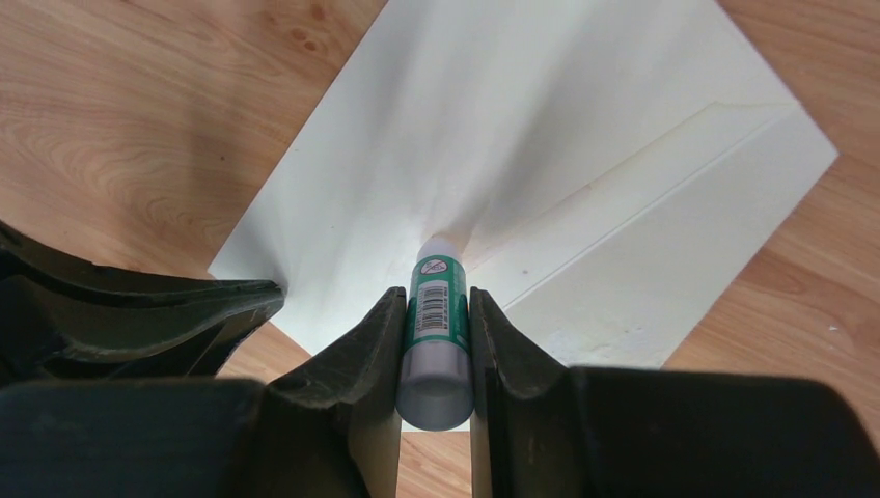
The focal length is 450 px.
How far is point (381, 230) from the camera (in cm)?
18.6
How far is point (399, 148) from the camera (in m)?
0.166
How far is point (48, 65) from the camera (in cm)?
18.8
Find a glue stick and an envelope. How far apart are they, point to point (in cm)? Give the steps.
Glue stick: pixel (435, 389), depth ≈ 10.6 cm
Envelope: pixel (581, 134), depth ≈ 14.8 cm
Gap in the image plane ≈ 8.6 cm
Depth gap = 14.8 - 10.6 = 4.2 cm
Distance = sqrt(gap in the image plane^2 + depth gap^2) = sqrt(8.6^2 + 4.2^2) = 9.6 cm
